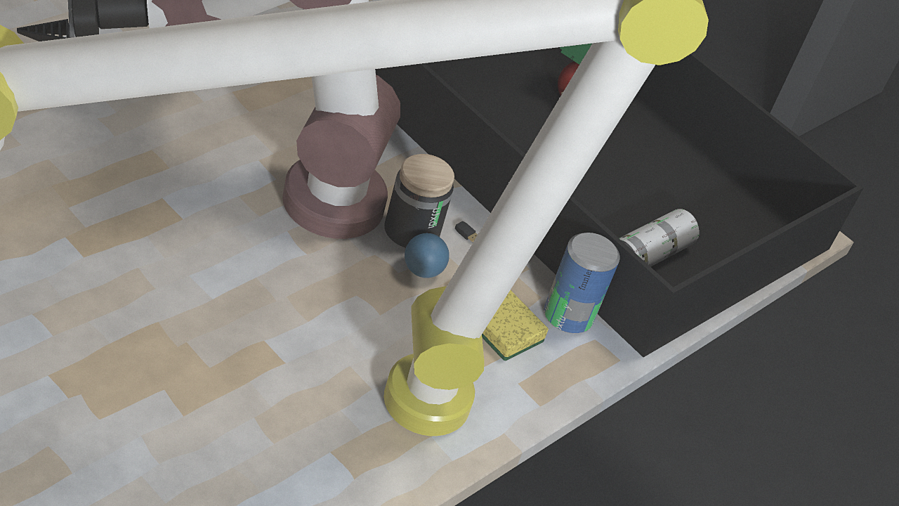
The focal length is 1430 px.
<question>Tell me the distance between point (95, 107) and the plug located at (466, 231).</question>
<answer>1.7 ft.</answer>
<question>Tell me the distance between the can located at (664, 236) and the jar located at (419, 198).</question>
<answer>1.1 ft.</answer>
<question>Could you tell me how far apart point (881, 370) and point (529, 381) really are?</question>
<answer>4.3 ft.</answer>
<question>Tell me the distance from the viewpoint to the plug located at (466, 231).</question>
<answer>6.2 ft.</answer>
